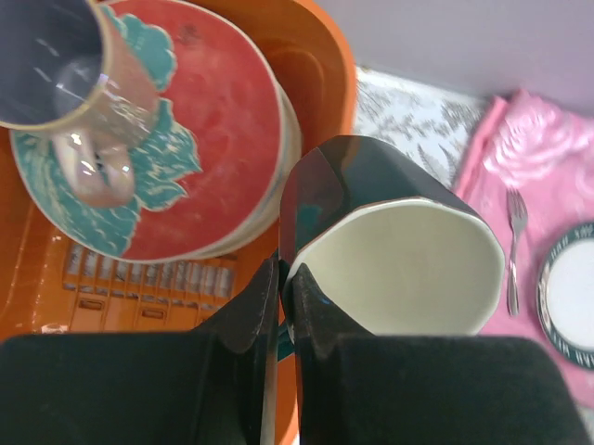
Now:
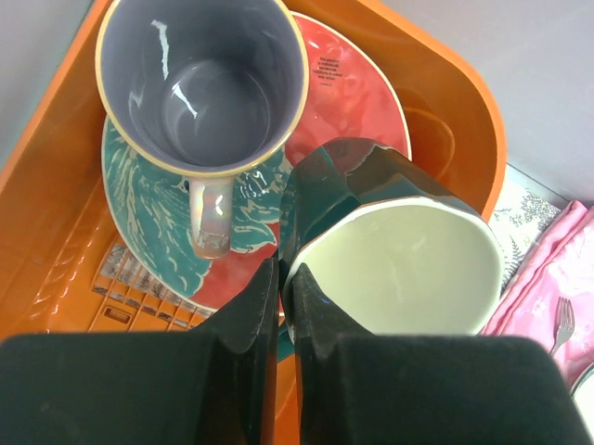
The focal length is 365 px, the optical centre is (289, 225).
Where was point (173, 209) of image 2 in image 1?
hidden
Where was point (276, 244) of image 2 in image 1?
[188, 197]
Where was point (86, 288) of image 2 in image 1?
[58, 289]
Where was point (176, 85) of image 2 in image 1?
[61, 85]
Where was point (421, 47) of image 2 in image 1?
out of view
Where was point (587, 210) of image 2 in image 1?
[506, 102]
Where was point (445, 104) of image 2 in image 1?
[298, 33]
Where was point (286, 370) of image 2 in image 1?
hidden
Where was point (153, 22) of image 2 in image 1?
out of view
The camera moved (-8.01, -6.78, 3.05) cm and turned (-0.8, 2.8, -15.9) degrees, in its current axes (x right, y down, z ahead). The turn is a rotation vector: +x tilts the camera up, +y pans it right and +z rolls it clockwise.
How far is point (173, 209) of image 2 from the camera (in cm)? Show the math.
In image 1: hidden, so can't triangulate
Depth by eye ≈ 25.9 cm
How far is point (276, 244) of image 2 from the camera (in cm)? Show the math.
In image 1: (188, 197)
Lens distortion: small
Corrected for the turn = (188, 197) rotated by (0.8, -2.8, 15.9) degrees = (181, 162)
Disparity in x = 181 − 276 = -95 px
Pixels from centre = 181 − 289 = -108 px
Depth = (focal length × move right − pixels from centre × move ahead) ÷ disparity = (365 × (-8.01) − (-108) × 3.05) ÷ (-95) = (-2923.65 − (-329.4)) ÷ (-95) = -2594.25 ÷ (-95) = 27.3 cm
